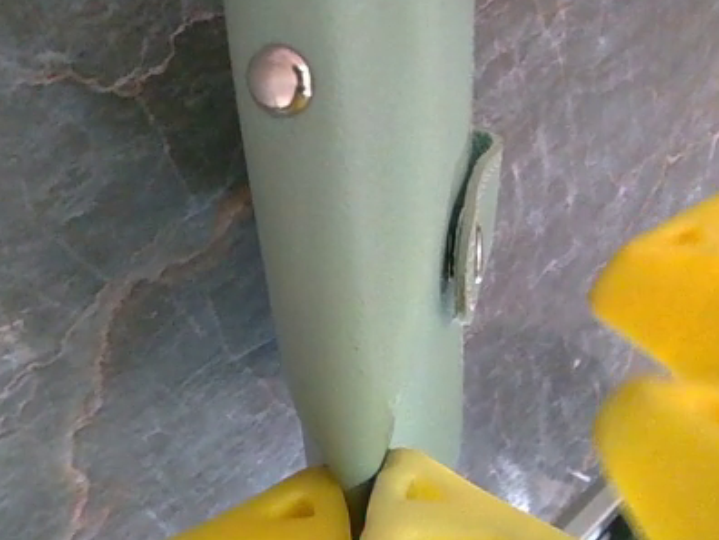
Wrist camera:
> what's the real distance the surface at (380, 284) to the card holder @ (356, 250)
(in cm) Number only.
0.5
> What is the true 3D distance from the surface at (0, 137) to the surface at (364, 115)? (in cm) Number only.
5.3
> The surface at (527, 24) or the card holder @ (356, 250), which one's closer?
card holder @ (356, 250)
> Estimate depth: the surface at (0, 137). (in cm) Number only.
9.4
